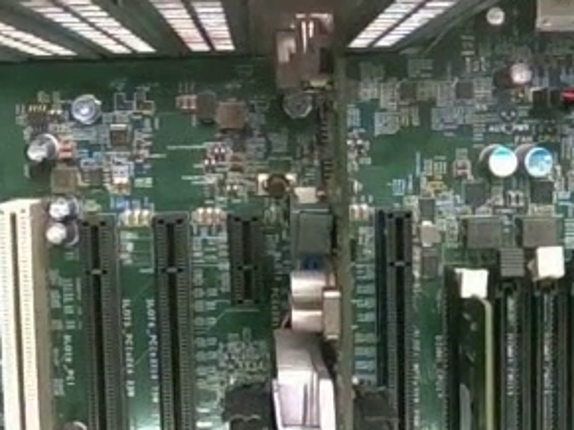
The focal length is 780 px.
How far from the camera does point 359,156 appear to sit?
0.705ft

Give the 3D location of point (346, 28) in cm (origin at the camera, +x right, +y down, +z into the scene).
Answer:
(1.2, -3.9, 16.1)

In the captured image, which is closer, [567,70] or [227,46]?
[227,46]

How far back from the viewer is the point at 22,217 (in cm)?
20.1

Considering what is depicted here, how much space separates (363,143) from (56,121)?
0.278ft

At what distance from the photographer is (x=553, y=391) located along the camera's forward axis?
0.727 ft

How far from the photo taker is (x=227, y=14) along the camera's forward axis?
141mm

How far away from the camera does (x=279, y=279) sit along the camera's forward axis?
0.711 feet

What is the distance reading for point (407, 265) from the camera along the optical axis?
8.45 inches

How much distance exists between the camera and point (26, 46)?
177mm

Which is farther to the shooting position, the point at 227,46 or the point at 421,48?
the point at 421,48

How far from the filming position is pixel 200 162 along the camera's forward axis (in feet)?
0.702

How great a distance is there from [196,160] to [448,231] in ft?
0.239

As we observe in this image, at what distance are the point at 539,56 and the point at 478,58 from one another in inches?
0.66

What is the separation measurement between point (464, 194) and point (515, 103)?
0.029 meters

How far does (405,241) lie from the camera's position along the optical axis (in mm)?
214

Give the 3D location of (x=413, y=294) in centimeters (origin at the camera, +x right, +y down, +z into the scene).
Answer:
(3.5, 2.2, 21.6)

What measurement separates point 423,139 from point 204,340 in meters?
0.083

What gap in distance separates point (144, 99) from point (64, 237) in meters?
0.043

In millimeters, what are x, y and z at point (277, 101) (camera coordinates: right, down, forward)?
(-3, -31, 213)

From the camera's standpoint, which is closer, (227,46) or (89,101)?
(227,46)
